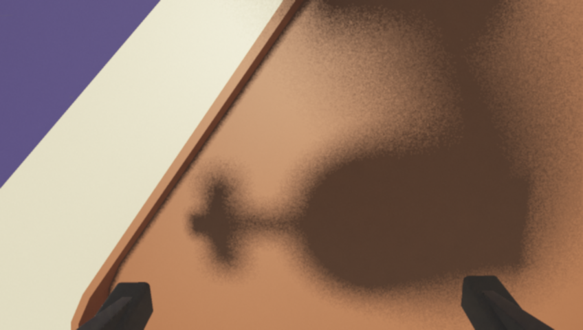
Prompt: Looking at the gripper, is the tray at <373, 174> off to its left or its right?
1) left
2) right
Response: 2)

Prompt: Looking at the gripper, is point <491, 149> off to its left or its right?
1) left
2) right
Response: 2)

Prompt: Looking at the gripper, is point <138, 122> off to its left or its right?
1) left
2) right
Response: 1)

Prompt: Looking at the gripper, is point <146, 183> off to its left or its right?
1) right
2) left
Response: 2)

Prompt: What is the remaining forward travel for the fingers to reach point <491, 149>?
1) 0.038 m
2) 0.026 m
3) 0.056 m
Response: 1)

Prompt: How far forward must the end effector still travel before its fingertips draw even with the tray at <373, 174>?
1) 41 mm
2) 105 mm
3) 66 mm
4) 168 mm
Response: 1)

